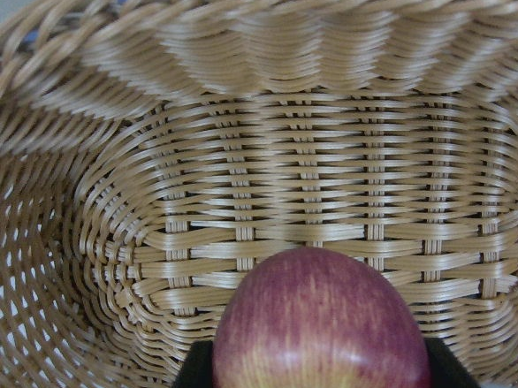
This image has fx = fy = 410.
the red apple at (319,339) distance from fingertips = 4.4 centimetres
